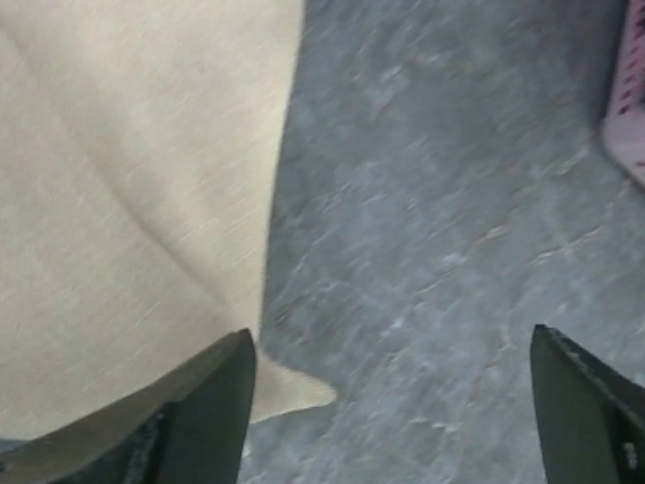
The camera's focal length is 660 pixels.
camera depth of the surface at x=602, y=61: 0.379 metres
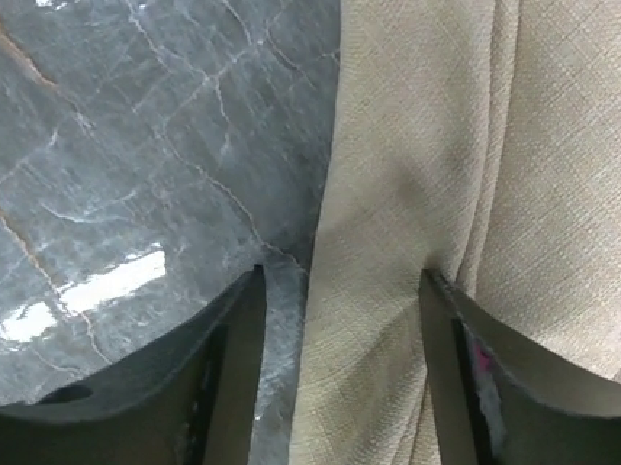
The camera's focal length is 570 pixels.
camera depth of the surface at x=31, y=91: 0.134 metres
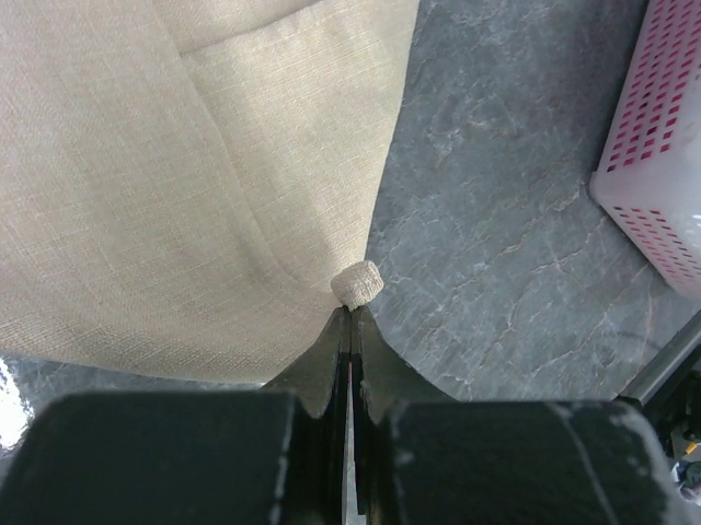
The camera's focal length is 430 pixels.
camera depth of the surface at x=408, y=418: 0.033 metres
